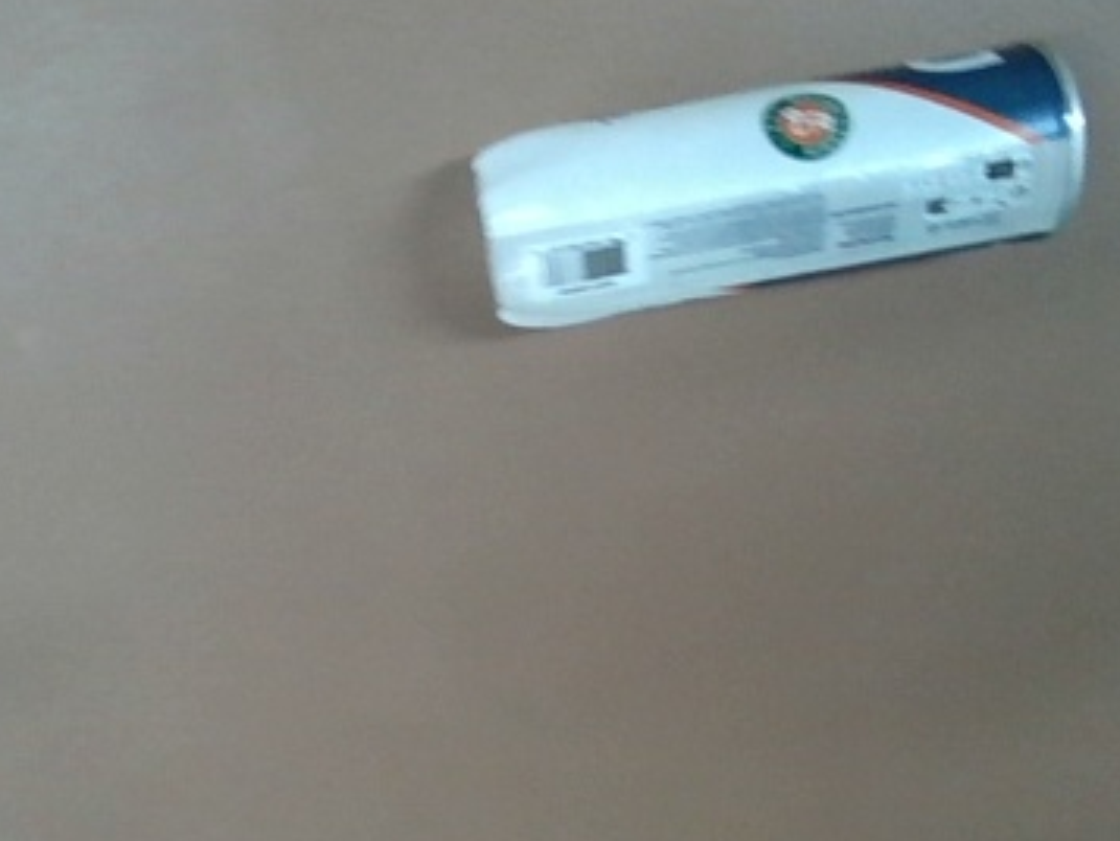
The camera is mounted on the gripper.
Do you know how wide the can at (930, 155) is?
a: 4.0 inches b: 2.7 inches

b: 2.7 inches

What would a ruler say the can at (930, 155) is, lengthwise?
a: 81.7 inches b: 17.9 inches c: 8.4 inches d: 38.3 inches

c: 8.4 inches

For this image, determine the depth of the can at (930, 155).
a: 9.9 inches b: 16.8 inches

b: 16.8 inches

